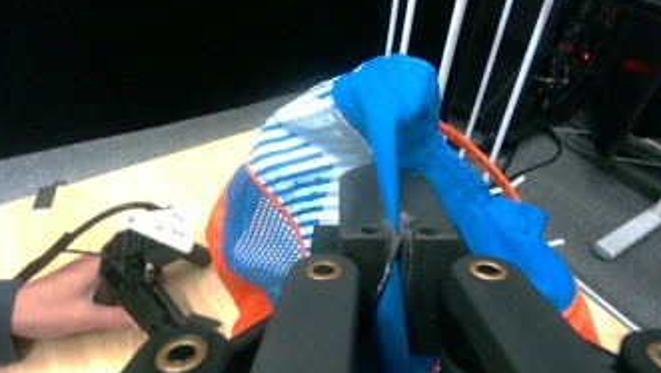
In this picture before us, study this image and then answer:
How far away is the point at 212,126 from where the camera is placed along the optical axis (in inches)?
70.79

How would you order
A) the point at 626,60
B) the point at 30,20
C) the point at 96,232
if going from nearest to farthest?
1. the point at 96,232
2. the point at 30,20
3. the point at 626,60

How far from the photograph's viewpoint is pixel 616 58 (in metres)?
1.841

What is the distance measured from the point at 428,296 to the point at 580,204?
1.861 metres

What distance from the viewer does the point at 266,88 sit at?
1895 mm

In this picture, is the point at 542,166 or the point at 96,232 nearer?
the point at 96,232

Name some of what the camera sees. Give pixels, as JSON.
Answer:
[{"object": "blue cloth", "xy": [402, 144]}]

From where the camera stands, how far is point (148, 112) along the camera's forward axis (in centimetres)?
163.8

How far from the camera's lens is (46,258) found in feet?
1.413

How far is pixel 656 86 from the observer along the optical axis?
1472mm

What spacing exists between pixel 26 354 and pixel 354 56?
187.9 cm

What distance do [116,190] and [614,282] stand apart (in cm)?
147.8

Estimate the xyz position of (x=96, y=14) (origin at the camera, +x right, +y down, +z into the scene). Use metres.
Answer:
(-0.715, -0.526, 1.326)

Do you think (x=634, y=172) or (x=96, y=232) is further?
(x=634, y=172)

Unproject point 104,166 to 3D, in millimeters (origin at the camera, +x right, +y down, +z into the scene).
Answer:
(-802, -71, 1549)

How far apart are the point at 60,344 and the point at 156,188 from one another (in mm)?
247

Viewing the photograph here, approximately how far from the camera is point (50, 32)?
4.223ft

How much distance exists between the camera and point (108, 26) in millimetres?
1367
